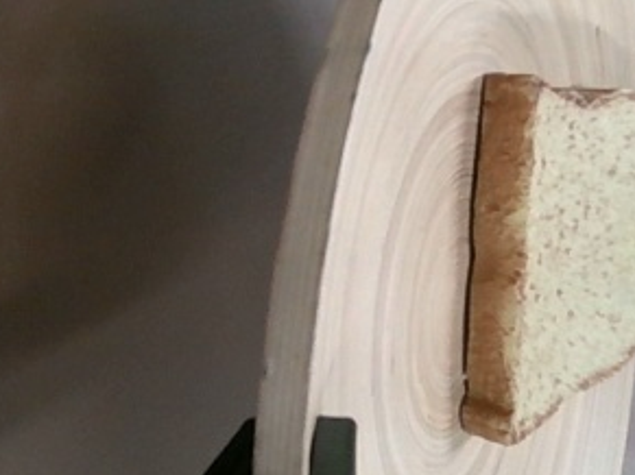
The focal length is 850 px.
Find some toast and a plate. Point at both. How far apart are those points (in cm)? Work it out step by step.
Toast: pixel (585, 247), depth ≈ 28.5 cm
Plate: pixel (398, 149), depth ≈ 20.5 cm
Offset in the image plane ≈ 7.5 cm
Depth offset = 28.5 − 20.5 = 8.0 cm
Straight-line distance = √(offset in the image plane² + depth offset²) = √(7.5² + 8.0²) = 11.0 cm
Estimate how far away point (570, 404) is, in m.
0.323
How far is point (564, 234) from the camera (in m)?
0.272
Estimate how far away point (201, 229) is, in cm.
28.3
